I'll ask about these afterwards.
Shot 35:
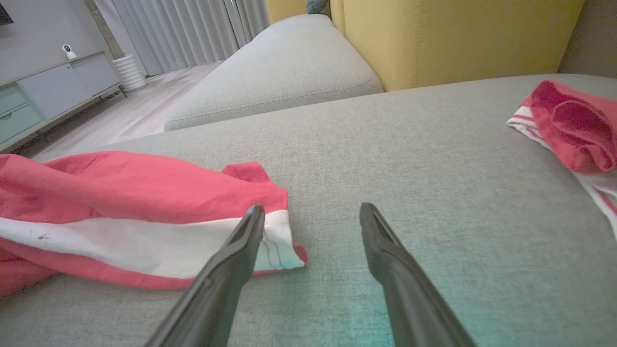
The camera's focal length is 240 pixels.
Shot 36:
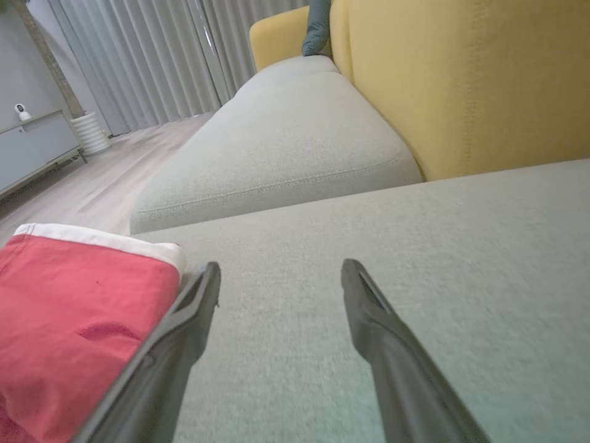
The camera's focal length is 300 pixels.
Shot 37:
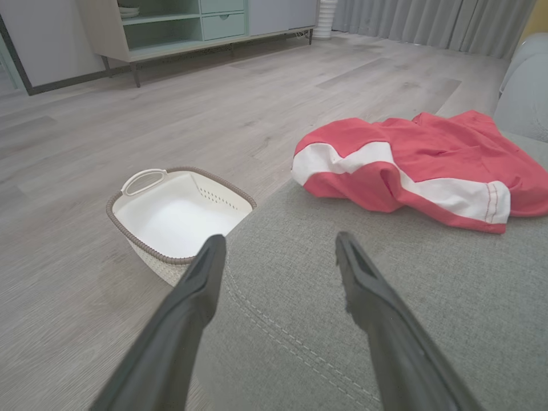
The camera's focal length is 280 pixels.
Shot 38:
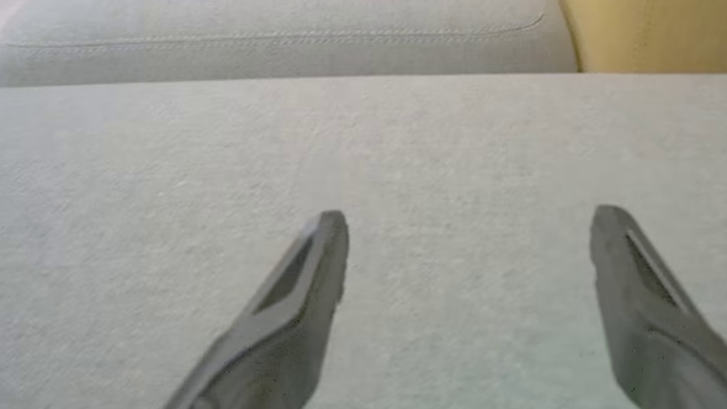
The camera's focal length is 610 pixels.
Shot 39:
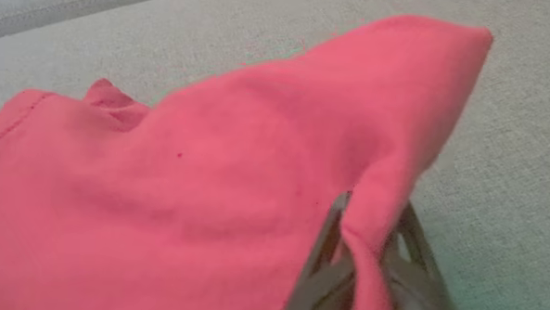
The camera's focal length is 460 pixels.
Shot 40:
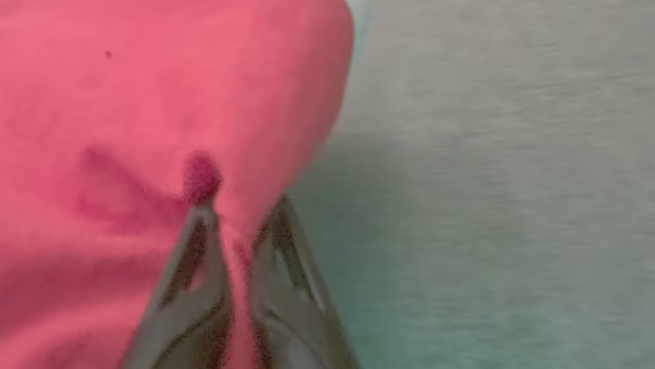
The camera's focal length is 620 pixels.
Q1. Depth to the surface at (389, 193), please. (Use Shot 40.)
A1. Approx. 170 mm

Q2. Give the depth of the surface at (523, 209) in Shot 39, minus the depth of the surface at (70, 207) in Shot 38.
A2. -101 mm

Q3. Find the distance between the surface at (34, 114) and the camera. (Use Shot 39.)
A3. Approx. 206 mm

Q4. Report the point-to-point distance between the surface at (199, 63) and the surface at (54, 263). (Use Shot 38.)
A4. Approx. 343 mm

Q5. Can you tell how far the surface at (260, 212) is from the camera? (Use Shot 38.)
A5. Approx. 253 mm

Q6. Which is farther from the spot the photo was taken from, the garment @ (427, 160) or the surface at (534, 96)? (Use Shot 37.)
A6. The surface at (534, 96)

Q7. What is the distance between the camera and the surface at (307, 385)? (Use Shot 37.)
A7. Approx. 172 mm

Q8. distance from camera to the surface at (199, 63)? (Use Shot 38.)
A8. Approx. 553 mm

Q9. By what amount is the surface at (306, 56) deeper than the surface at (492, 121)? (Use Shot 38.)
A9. Approx. 236 mm

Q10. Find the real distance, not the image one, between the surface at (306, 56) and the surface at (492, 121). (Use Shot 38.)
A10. Approx. 276 mm

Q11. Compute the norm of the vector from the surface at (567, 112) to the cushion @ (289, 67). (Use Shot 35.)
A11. Approx. 570 mm

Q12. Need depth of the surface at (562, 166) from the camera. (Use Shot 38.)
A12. Approx. 261 mm

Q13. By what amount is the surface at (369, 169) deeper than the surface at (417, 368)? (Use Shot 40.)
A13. Approx. 38 mm

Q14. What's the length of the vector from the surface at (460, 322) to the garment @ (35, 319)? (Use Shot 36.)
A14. Approx. 245 mm

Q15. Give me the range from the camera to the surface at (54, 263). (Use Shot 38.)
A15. Approx. 243 mm

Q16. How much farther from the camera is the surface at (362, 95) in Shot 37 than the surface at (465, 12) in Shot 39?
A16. 1364 mm

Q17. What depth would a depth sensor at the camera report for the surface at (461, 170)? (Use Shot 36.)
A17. Approx. 462 mm

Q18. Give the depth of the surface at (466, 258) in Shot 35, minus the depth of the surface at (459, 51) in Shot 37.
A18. -2902 mm

